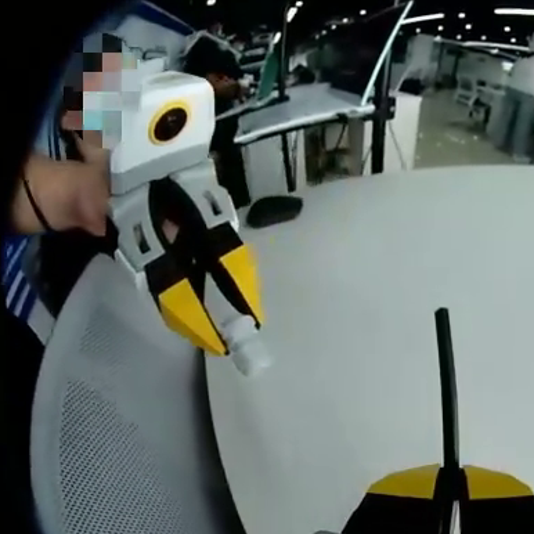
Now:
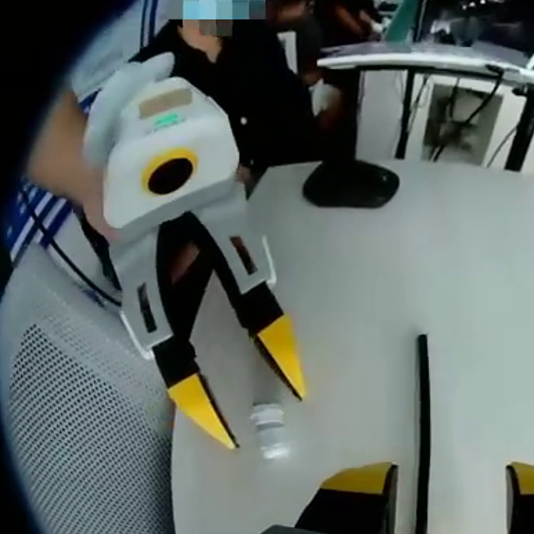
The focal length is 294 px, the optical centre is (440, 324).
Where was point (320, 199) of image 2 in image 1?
[258, 224]
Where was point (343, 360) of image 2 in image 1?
[299, 288]
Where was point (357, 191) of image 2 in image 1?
[279, 213]
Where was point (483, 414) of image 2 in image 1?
[379, 288]
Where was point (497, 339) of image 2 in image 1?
[378, 257]
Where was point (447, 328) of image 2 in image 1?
[349, 260]
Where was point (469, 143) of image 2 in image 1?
[345, 166]
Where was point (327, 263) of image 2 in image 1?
[275, 253]
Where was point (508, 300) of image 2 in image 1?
[380, 240]
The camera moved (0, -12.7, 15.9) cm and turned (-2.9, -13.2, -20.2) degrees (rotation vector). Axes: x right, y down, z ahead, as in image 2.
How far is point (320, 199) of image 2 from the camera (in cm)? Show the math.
Same point in image 1: (258, 224)
Lens distortion: too large to triangulate
Estimated depth ~ 26.3 cm
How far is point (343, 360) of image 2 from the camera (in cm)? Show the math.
Same point in image 1: (299, 288)
Lens distortion: too large to triangulate
Estimated depth ~ 18.9 cm
